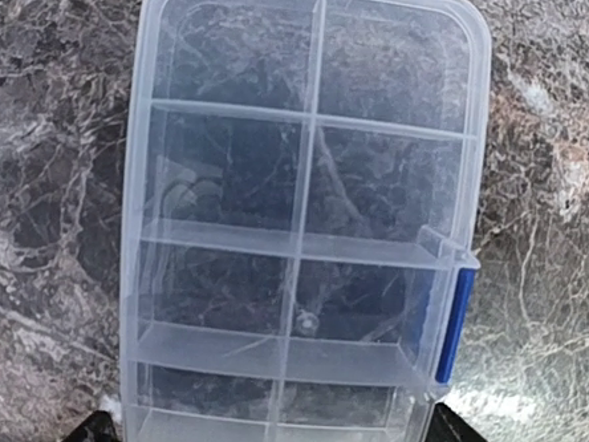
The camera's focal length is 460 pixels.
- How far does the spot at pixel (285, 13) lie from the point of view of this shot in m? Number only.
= 0.089
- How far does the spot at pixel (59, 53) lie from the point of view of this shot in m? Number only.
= 0.091
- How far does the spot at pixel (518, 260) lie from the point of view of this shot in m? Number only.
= 0.105
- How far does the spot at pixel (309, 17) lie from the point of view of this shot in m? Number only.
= 0.089
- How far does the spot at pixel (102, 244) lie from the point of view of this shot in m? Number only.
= 0.099
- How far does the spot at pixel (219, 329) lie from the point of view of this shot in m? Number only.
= 0.101
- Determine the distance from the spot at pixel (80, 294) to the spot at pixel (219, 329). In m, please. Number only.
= 0.035
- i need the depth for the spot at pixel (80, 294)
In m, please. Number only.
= 0.101
